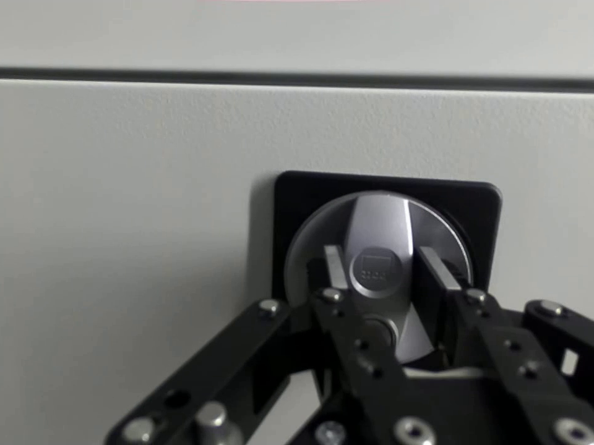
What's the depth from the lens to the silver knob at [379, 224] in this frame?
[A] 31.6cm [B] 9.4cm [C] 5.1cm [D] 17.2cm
D
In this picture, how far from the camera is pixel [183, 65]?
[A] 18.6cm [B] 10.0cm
A
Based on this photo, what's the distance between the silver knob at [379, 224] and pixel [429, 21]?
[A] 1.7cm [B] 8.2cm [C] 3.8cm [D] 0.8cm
B
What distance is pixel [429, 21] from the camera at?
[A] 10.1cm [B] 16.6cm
B
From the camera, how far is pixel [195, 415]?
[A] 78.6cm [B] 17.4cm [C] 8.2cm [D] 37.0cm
C
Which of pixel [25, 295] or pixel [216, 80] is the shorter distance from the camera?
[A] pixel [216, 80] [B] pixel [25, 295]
A
